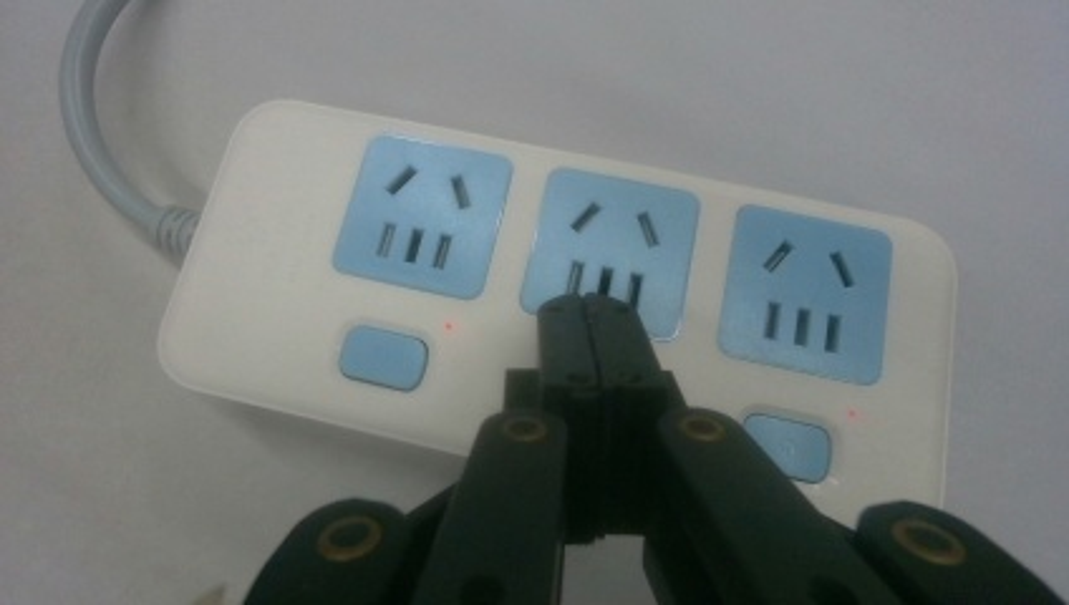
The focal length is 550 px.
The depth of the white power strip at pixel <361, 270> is 11.8 cm.
